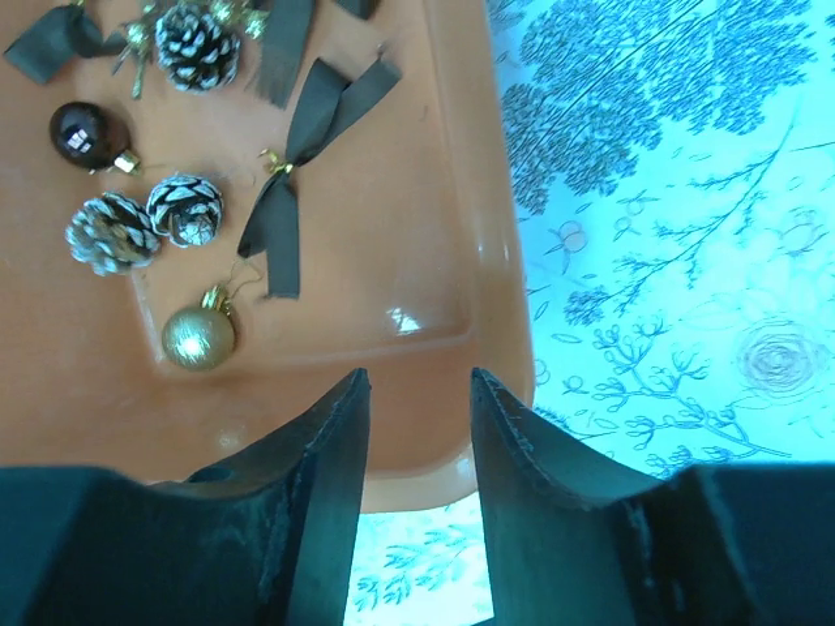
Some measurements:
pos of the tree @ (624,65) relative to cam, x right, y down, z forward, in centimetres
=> (8.9, -11.1, 22.3)
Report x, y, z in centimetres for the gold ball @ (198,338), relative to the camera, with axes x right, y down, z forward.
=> (-12.9, 1.1, 29.4)
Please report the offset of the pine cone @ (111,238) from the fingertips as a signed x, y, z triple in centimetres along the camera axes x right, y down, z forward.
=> (-17.2, -6.4, 13.4)
